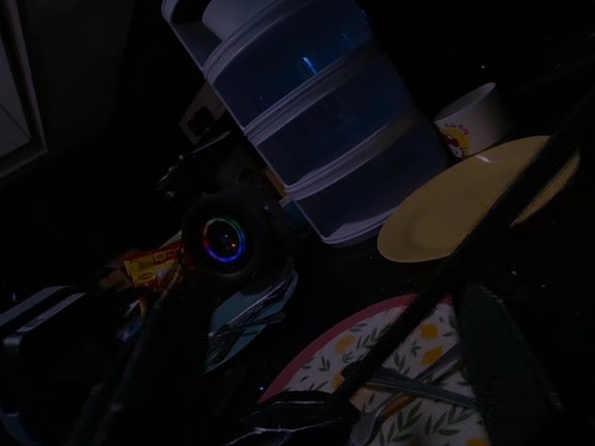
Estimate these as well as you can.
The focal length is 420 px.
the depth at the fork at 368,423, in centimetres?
26.8 centimeters

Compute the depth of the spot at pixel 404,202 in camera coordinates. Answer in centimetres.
55.2 centimeters

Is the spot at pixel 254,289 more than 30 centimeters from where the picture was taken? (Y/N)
Y

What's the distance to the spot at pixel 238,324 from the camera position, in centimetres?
58.9 centimeters

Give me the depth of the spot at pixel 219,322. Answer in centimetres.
66.0 centimeters

